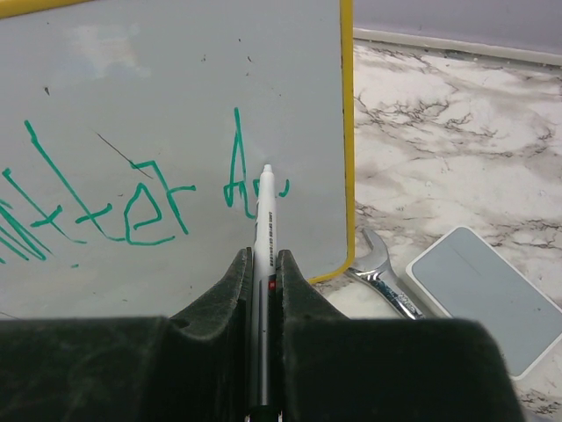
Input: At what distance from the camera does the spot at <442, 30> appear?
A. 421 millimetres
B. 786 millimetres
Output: A
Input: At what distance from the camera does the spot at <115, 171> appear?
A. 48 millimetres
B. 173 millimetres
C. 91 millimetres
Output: B
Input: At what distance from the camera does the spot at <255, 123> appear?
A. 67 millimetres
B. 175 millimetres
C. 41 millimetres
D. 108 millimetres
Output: B
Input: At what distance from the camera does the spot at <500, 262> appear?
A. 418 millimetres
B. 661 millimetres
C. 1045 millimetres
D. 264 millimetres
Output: D
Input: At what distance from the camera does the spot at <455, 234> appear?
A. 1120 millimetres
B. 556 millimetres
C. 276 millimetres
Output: C
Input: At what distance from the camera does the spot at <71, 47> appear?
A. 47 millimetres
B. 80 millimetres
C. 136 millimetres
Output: C
